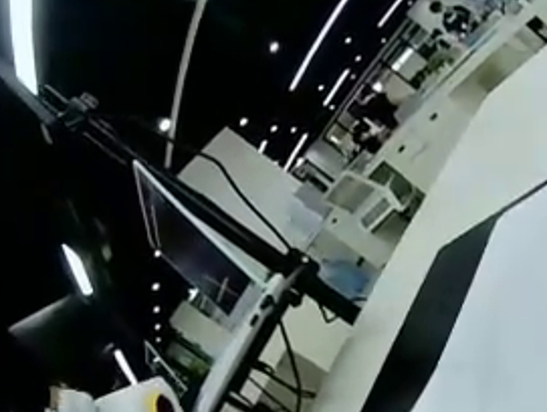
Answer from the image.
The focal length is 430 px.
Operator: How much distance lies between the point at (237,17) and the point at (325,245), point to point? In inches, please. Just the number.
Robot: 103.5
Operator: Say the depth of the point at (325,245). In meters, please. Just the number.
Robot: 4.272
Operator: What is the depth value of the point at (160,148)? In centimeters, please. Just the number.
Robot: 466.8
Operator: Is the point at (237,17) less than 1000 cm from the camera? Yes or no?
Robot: yes
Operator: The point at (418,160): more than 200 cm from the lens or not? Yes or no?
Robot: yes
